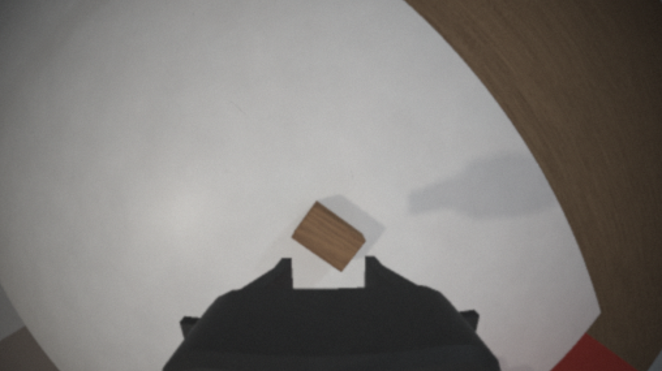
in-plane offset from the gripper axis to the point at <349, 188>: right 0.02 m and up 0.04 m
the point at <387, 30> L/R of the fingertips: right
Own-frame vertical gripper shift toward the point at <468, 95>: up
